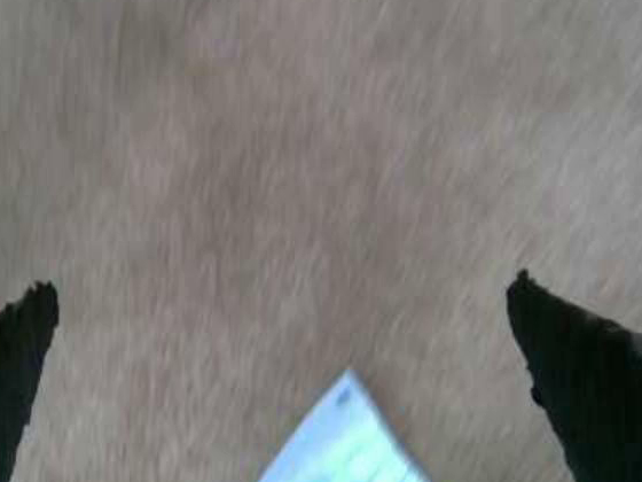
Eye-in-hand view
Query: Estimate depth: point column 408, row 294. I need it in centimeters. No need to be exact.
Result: 25 centimeters or so.
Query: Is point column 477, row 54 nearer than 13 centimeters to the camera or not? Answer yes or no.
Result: No.
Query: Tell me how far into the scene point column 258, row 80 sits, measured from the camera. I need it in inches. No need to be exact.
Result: Roughly 11 inches.
